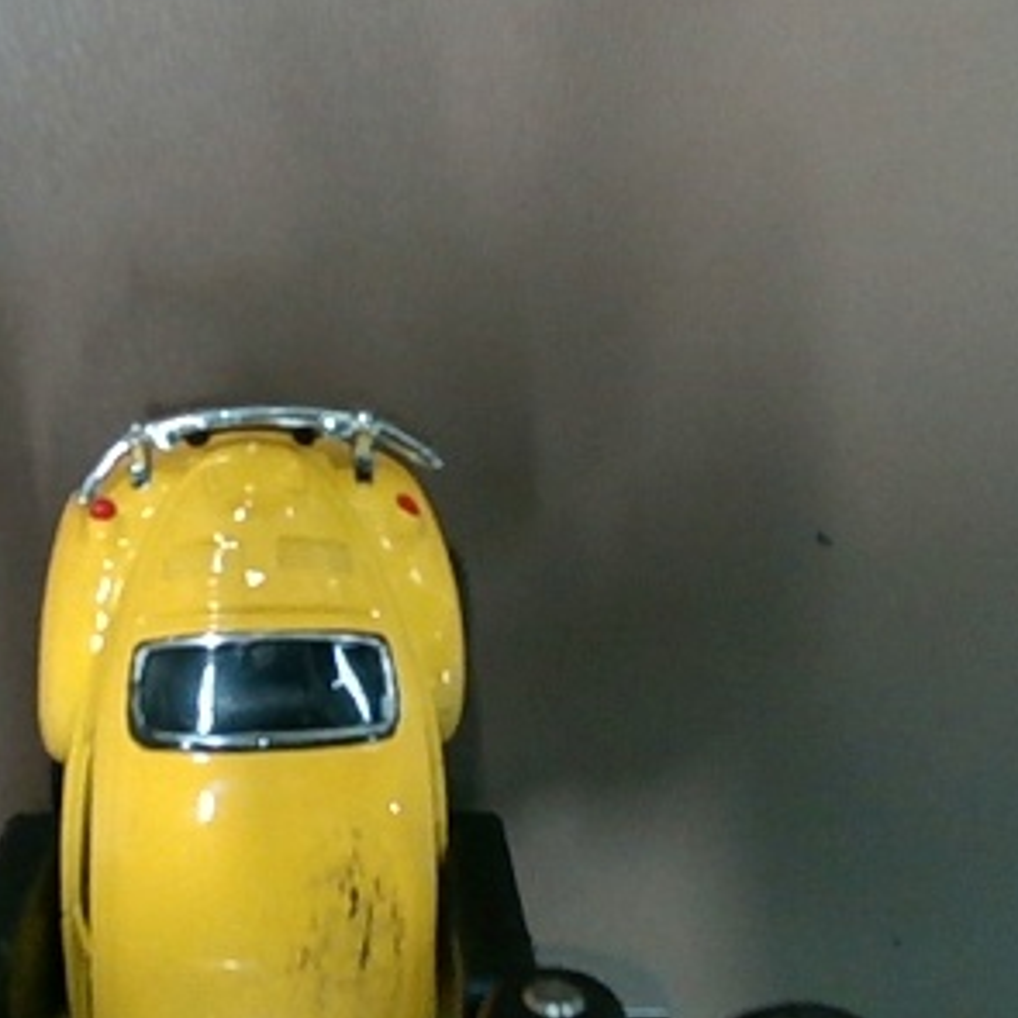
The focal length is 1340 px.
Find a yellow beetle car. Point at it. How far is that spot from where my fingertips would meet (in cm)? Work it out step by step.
Where the fingertips would meet: at (251, 886), depth ≈ 16.4 cm
Yellow beetle car: at (250, 615), depth ≈ 12.9 cm
Forward = object depth − fingertip depth = 12.9 − 16.4 = -3.5 cm
Right of the fingertips ≈ 0.2 cm
Down from the fingertips ≈ -4.0 cm
Total distance = √(forward² + right² + down²) = √((-3.5)² + 0.2² + (-4.0)²) = 5.3 cm
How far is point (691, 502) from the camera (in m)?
0.172
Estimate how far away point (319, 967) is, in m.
0.124
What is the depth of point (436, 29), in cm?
15.8
